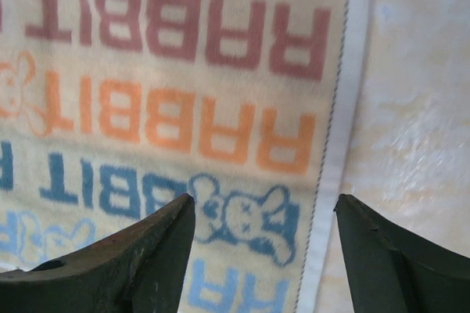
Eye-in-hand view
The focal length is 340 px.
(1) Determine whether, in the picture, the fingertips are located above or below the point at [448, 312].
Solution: above
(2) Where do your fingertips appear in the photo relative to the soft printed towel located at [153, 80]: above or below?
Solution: below
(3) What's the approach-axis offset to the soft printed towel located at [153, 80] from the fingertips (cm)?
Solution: ~10.7 cm
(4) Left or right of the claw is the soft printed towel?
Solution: left
